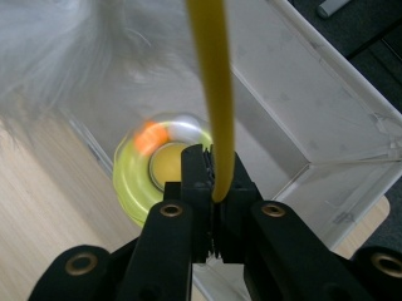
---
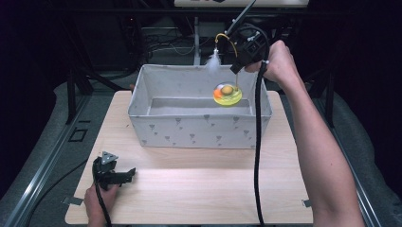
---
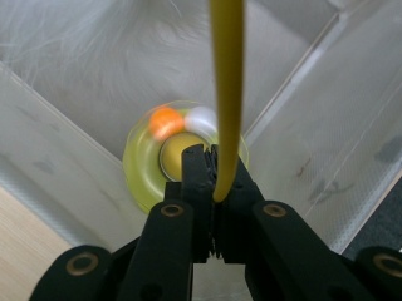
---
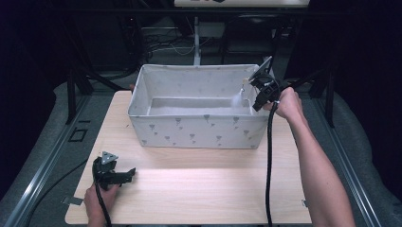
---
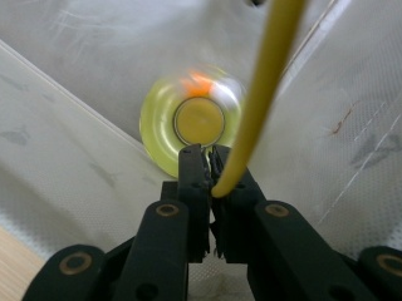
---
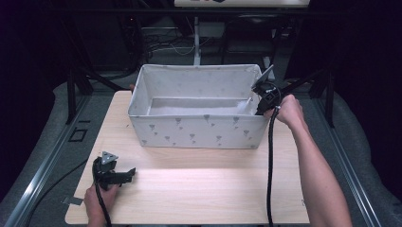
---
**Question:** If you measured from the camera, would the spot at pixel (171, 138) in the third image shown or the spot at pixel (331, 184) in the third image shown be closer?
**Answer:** The spot at pixel (331, 184) in the third image shown

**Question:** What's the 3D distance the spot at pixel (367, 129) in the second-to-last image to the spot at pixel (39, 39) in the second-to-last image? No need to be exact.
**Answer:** 0.27 m

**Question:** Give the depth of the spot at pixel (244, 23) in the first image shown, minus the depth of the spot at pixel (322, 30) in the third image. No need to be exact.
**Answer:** 0.12 m

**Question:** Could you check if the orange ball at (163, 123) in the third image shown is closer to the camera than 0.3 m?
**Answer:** Yes

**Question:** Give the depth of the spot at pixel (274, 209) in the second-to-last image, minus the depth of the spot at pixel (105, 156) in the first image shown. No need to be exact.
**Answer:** -0.35 m

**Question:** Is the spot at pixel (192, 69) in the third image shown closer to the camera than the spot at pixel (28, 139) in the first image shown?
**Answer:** Yes

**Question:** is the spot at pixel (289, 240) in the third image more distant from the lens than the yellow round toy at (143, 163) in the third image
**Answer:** No

